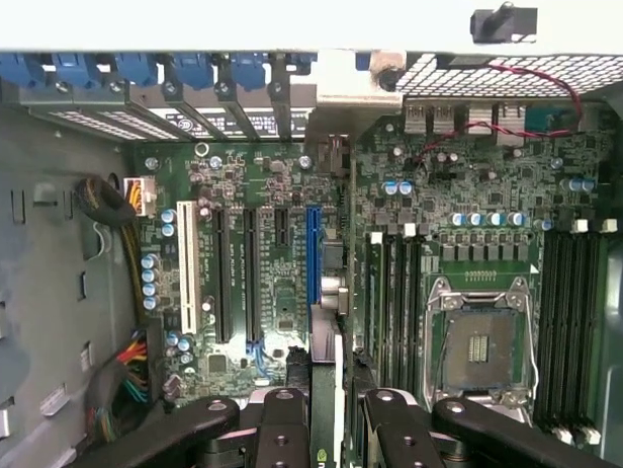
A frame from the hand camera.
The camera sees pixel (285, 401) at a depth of 0.10 meters.
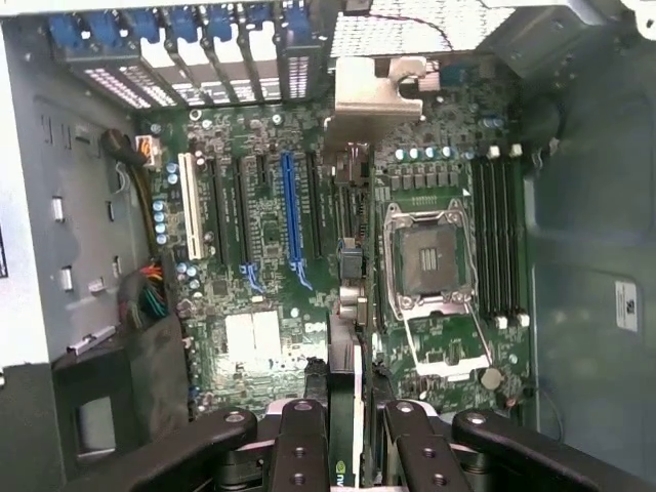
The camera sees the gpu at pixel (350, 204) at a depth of 0.35 meters.
